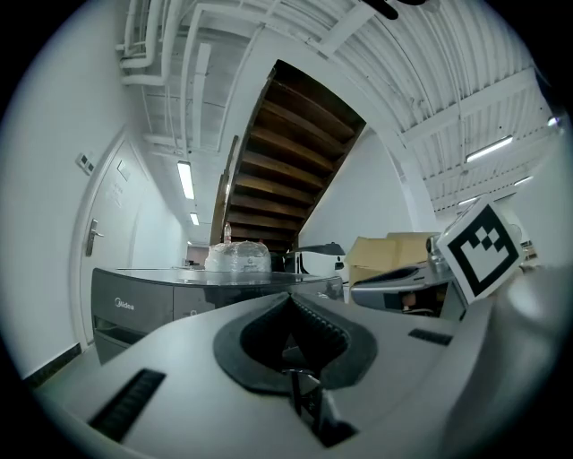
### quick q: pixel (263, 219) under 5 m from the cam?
yes

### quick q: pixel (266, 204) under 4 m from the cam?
yes

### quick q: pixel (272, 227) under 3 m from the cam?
yes

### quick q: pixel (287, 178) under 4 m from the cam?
yes

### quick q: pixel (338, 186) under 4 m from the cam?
yes

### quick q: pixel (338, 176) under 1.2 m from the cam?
no

